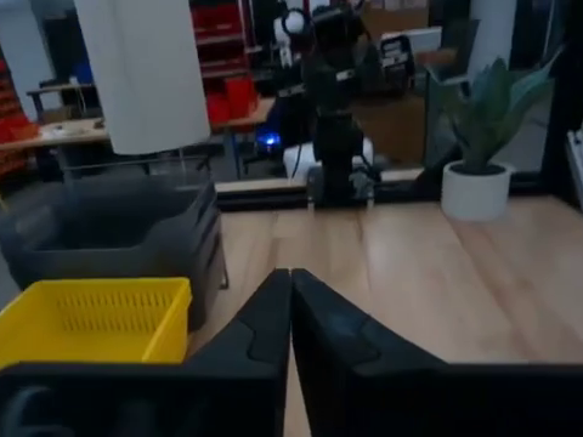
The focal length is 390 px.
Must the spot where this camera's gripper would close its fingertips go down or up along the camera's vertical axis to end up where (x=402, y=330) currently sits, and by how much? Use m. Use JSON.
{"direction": "down", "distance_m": 0.100}

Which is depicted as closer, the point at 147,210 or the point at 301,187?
the point at 147,210

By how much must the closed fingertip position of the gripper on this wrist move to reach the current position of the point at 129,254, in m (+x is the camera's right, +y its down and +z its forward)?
(-0.145, 0.012, 0.228)

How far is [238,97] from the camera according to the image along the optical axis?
2258mm

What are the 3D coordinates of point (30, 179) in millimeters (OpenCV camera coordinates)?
(-2479, -377, 3530)

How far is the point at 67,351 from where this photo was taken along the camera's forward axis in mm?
352

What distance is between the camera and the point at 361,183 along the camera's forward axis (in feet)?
2.44

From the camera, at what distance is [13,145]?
2.33 metres

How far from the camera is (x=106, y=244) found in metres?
0.48

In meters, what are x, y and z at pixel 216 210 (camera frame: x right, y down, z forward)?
(-0.083, -0.009, 0.430)

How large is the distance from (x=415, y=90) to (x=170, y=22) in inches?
78.46

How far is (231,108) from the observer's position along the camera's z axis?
7.437 ft

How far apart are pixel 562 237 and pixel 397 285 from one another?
0.27m

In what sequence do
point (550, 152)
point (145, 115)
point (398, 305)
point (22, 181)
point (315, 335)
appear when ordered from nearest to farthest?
point (315, 335), point (398, 305), point (145, 115), point (550, 152), point (22, 181)

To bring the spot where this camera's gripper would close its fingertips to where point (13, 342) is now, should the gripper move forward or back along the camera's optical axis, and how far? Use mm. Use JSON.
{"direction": "forward", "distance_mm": 199}

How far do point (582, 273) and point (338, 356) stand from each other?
1.820ft

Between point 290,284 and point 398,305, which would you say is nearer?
point 290,284

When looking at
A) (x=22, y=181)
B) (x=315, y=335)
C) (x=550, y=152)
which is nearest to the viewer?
(x=315, y=335)

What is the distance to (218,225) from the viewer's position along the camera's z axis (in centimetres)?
44.5

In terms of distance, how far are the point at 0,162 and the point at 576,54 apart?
4.07 m

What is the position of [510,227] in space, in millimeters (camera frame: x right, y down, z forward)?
(331, 14, 622)

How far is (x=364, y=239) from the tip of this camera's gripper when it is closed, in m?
0.52

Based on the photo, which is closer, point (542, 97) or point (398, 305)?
point (398, 305)

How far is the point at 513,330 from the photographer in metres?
0.42

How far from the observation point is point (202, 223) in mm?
374

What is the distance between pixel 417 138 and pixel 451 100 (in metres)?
1.76

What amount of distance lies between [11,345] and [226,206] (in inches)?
19.91
